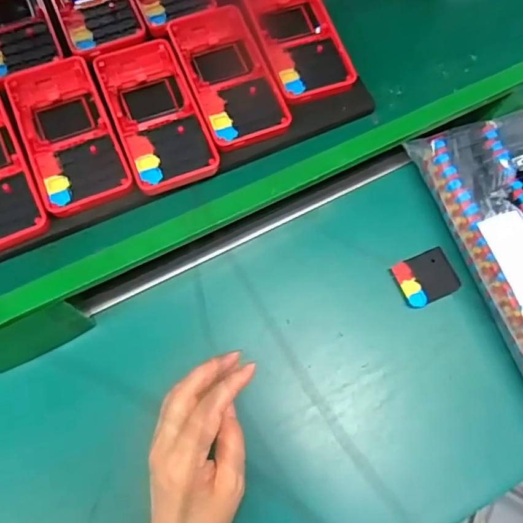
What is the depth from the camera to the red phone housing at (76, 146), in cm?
35.9
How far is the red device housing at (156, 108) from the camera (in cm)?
37.1
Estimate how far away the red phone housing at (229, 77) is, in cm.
38.2
